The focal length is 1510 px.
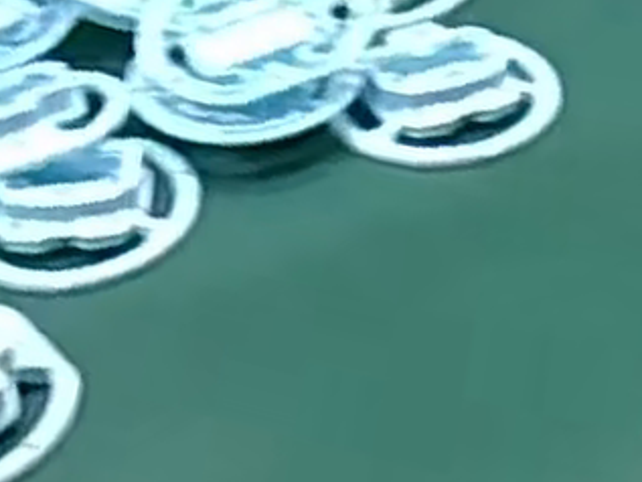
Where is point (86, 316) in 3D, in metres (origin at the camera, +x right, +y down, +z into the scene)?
(-0.092, 0.030, 0.587)

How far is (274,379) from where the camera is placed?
0.564m

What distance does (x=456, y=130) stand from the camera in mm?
674

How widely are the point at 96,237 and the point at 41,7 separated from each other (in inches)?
7.45

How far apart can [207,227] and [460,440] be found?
15.1cm

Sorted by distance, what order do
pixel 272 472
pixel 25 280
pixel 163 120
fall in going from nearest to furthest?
pixel 272 472 → pixel 25 280 → pixel 163 120

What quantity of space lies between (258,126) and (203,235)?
0.226 ft

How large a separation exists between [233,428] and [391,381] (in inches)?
2.39

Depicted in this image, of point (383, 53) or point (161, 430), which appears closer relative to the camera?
point (161, 430)

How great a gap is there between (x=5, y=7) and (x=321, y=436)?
0.341 m

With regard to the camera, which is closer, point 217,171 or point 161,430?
point 161,430

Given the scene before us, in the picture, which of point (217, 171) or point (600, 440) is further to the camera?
point (217, 171)

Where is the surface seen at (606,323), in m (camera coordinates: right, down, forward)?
(0.106, 0.031, 0.574)

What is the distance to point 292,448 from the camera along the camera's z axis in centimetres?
54.8

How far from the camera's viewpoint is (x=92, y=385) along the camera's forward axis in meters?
0.564

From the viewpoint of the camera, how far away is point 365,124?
0.675m

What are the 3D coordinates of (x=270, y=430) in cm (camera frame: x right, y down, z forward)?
(-1.9, 6.9, 55.1)

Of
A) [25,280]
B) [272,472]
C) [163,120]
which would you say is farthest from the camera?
[163,120]

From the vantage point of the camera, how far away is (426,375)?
0.560 m

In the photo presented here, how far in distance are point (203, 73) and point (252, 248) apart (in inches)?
4.20

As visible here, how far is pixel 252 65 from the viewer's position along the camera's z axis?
0.689 meters

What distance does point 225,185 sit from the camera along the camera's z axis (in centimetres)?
65.3

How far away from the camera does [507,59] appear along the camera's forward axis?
699 mm
